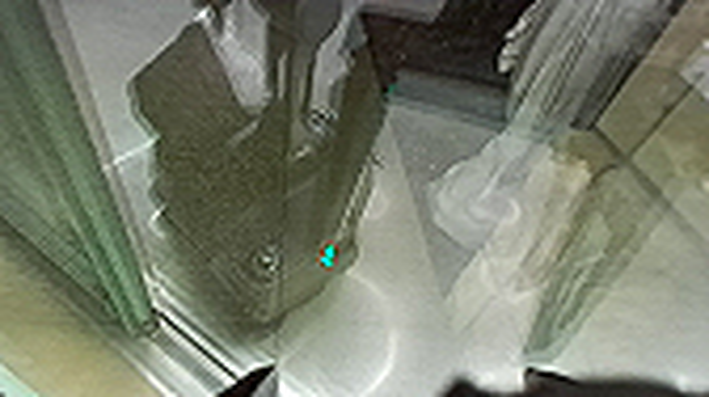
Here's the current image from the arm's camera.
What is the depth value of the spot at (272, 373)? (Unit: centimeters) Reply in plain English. Seen from the camera, the spot at (272, 373) lies at a depth of 12.7 cm.
